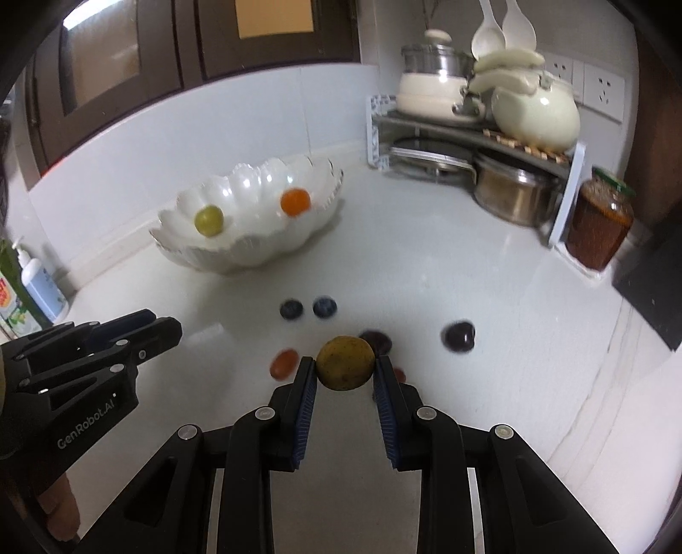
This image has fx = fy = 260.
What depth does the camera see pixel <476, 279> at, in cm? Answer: 27.3 cm
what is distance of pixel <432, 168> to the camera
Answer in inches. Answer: 19.7 in
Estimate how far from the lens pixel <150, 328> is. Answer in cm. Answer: 11.7 cm
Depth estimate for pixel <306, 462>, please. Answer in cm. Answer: 15.6 cm
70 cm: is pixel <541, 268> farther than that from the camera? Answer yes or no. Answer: no
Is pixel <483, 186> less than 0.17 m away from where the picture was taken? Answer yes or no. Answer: no
